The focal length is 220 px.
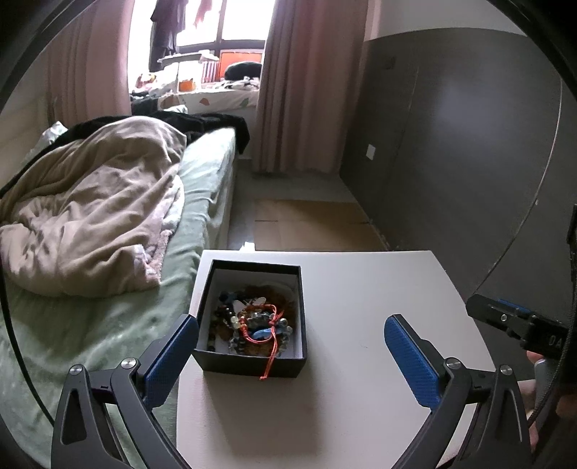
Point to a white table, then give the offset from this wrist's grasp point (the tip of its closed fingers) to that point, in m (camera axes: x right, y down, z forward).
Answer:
(353, 404), offset (0.068, 0.129, 0.058)

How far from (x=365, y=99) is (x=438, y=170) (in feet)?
2.720

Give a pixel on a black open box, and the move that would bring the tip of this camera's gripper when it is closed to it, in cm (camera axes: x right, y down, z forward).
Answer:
[252,363], offset (-3.3, 6.4, 4.6)

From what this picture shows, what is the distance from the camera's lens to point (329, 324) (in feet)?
0.872

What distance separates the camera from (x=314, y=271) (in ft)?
1.085

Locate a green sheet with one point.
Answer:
[90,325]

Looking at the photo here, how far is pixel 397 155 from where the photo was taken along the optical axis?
952 mm

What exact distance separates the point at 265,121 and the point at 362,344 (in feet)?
4.716

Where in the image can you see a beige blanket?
[94,217]

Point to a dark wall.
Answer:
(451,162)

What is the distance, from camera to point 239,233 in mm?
1066

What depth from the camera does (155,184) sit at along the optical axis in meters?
0.402

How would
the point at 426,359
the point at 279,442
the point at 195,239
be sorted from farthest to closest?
the point at 195,239, the point at 279,442, the point at 426,359

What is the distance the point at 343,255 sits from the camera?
363mm

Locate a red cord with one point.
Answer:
(271, 355)

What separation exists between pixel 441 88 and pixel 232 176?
1.045 m

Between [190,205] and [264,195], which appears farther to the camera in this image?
[264,195]

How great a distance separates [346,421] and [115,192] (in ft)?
1.702

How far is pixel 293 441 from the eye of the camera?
0.508 ft

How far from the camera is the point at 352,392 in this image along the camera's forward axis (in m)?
0.200

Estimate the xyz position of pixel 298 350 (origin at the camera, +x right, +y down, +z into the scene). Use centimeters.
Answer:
(0.8, 9.8, 20.4)

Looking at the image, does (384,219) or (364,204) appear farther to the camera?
(364,204)

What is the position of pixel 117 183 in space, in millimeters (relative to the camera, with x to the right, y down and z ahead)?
(-356, -139, 340)
